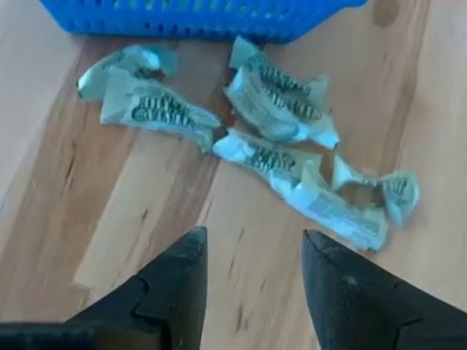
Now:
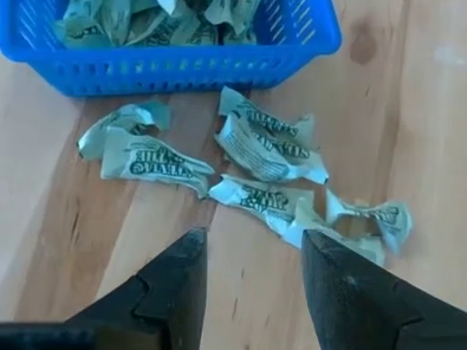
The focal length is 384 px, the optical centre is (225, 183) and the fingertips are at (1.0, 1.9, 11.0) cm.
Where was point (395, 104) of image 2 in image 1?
[412, 73]
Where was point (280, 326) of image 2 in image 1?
[276, 289]
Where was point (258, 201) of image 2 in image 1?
[264, 160]
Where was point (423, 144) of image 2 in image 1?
[436, 118]
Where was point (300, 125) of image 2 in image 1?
[314, 85]
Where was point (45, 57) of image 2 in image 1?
out of view
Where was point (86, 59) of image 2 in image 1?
out of view
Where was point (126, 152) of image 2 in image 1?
[128, 96]
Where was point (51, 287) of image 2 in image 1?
[41, 234]
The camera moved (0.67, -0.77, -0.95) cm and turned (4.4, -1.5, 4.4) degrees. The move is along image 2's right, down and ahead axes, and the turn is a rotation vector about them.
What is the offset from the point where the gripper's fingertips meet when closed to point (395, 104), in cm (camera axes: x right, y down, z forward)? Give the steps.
Match in image 1: (412, 73)
Lens distortion: small
With the camera's turn undone = (412, 73) rotated by (-4.4, 1.5, -4.4) degrees = (413, 89)
Parallax in x = 413 − 395 = 18 px
Pixels from centre = 413 − 225 = 188 px
Depth = (focal length × move right − pixels from centre × move ahead) / parallax = (384 × 0.67 − 188 × (-0.95)) / 18 = (257.28 − (-178.6)) / 18 = 435.88 / 18 = 24.2 cm
Right of the camera = (x − centre x) × depth / focal length = (395 − 225) × 24.2 / 384 = 10.7 cm
Down from the camera = (y − centre y) × depth / focal length = (104 − 183) × 24.2 / 384 = -5.0 cm
From the fingertips = (right, down, depth) − fingertips = (10.7, -5.0, 24.2) − (1.0, 1.9, 11.0) = (9.7, -6.9, 13.2) cm
Between the fingers? no
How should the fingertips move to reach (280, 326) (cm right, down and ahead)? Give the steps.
Match in image 1: (276, 289)
Lens distortion: small
With the camera's turn undone = (276, 289) rotated by (-4.4, 1.5, -4.4) degrees = (297, 317)
Parallax in x = 297 − 280 = 17 px
Pixels from centre = 297 − 225 = 72 px
Depth = (focal length × move right − pixels from centre × move ahead) / parallax = (384 × 0.67 − 72 × (-0.95)) / 17 = (257.28 − (-68.4)) / 17 = 325.68 / 17 = 19.2 cm
Right of the camera = (x − centre x) × depth / focal length = (280 − 225) × 19.2 / 384 = 2.8 cm
Down from the camera = (y − centre y) × depth / focal length = (326 − 183) × 19.2 / 384 = 7.1 cm
From the fingertips = (right, down, depth) − fingertips = (2.8, 7.1, 19.2) − (1.0, 1.9, 11.0) = (1.8, 5.2, 8.2) cm
Between the fingers? no
